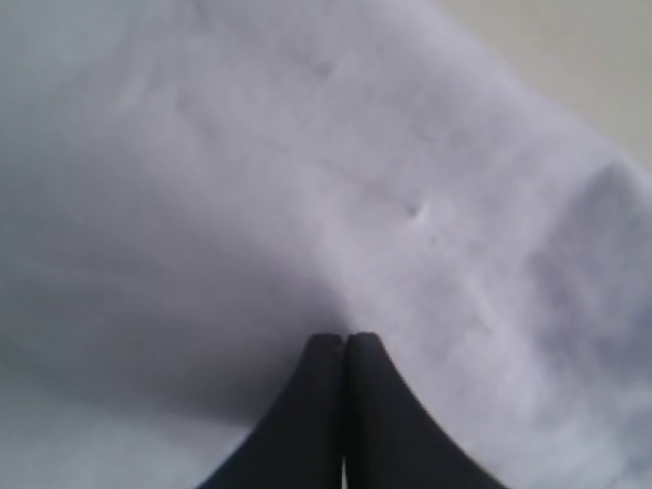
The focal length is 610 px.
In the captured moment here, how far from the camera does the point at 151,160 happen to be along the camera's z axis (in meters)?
0.111

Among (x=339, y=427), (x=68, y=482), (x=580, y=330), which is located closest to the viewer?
(x=339, y=427)

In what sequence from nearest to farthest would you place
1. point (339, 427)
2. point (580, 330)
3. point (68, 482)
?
point (339, 427) → point (68, 482) → point (580, 330)

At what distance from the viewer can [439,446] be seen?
0.262 feet

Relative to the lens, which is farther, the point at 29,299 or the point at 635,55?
the point at 635,55

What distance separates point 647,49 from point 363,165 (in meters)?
0.077

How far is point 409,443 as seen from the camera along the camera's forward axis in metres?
0.080

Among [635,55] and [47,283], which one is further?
[635,55]

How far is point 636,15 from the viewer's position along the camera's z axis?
5.54 inches

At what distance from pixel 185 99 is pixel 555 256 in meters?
0.084

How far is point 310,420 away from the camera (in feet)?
0.282

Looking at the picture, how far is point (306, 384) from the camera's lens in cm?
9.6

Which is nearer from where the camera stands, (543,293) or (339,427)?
(339,427)

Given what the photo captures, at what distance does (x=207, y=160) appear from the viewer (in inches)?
4.43

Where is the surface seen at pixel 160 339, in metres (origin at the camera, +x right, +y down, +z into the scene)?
(-0.031, 0.017, 0.116)

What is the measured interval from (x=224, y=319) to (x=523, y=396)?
0.066 m

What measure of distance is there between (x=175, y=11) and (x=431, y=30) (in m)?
0.049

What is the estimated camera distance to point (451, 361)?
127 mm

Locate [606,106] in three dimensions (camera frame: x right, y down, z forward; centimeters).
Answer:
(6.5, -3.2, 13.9)

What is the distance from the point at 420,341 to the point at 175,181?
58 mm

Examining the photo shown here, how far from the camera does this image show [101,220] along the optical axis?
0.361 feet

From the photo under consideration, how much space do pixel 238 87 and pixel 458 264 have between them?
0.057m

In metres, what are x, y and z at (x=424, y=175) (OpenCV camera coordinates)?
(0.020, -0.014, 0.124)
